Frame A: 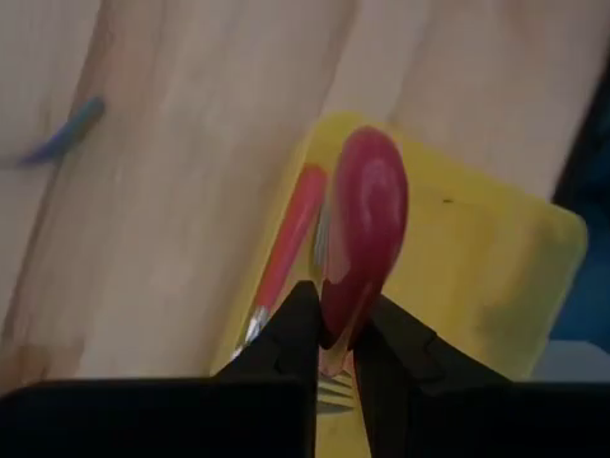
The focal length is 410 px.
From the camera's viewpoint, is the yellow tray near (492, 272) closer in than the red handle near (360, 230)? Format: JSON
{"estimate": false}

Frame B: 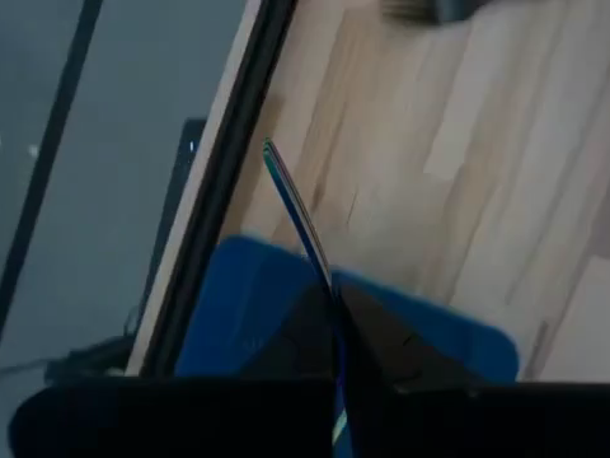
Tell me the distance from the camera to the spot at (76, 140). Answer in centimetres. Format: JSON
{"estimate_cm": 133.8}

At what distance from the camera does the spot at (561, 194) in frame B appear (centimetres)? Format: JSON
{"estimate_cm": 27.2}

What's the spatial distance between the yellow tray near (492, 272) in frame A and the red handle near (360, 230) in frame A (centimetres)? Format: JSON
{"estimate_cm": 29.6}

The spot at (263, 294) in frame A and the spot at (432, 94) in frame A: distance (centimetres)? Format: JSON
{"estimate_cm": 18.3}

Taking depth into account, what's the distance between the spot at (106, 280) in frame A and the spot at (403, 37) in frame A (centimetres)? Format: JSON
{"estimate_cm": 25.1}

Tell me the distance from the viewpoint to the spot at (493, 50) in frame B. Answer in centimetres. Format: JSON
{"estimate_cm": 28.5}

